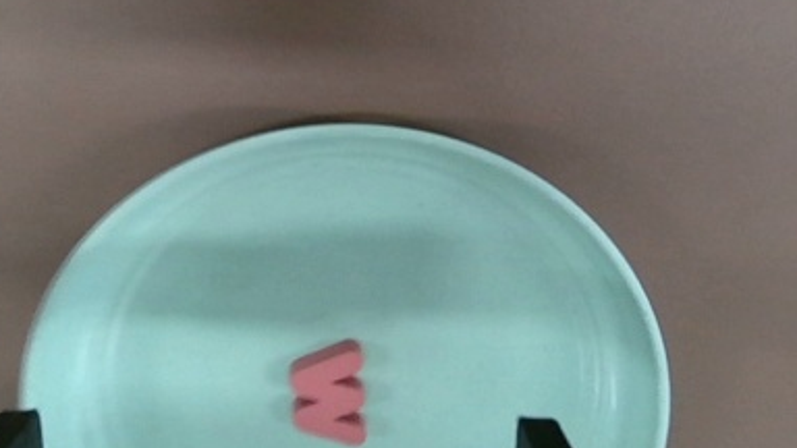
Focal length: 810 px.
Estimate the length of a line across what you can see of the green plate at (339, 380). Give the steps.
Real span ≈ 19.4 cm
Edge pixels: (23, 380), (667, 380)
Apparent span = 667 - 23 = 644 px
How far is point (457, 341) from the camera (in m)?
0.261
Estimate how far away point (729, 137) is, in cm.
24.7
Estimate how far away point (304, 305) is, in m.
0.258
